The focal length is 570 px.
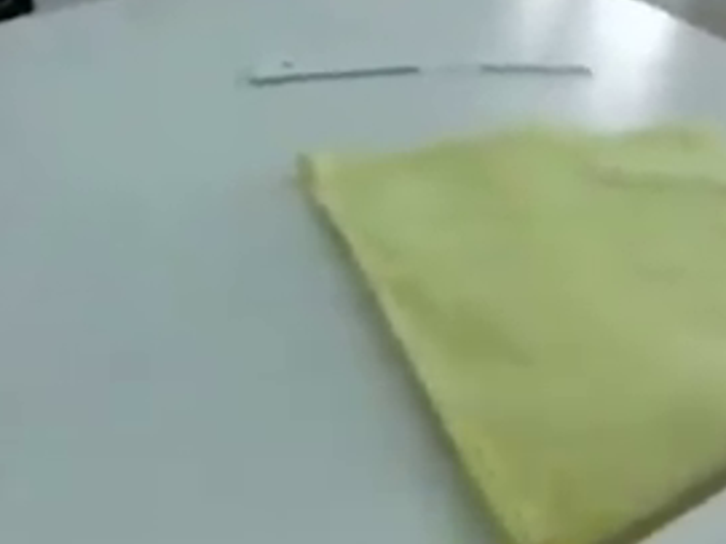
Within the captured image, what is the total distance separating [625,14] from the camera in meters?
0.754

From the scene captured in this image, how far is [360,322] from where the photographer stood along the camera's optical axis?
200 mm

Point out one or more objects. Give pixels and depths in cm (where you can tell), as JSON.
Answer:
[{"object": "white table", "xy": [20, 384]}, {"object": "thin line marking", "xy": [416, 73], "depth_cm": 43.1}, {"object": "yellow cloth", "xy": [636, 309], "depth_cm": 19.6}]

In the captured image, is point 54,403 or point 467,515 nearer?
point 467,515

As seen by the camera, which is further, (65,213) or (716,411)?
(65,213)

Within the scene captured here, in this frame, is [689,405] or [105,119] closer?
[689,405]

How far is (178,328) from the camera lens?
200 millimetres

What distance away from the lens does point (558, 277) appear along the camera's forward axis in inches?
8.33

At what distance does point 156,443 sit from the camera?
6.29 inches

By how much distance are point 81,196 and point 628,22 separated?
0.745m

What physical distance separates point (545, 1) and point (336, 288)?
734 millimetres

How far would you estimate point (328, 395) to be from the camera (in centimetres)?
17.4

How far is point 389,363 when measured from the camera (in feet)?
0.602

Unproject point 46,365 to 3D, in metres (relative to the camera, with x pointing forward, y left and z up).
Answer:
(0.185, 0.119, -0.030)

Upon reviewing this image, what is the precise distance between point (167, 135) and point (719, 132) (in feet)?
1.297

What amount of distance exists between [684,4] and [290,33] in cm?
293.3

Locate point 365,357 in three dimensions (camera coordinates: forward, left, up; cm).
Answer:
(18.6, -0.1, -2.8)

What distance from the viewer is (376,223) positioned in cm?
24.6
